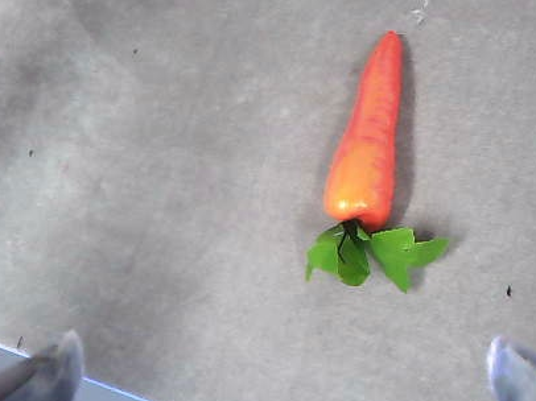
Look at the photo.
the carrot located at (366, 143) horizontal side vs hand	Right
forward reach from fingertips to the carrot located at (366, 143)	23.9 centimeters
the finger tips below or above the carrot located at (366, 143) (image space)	Below
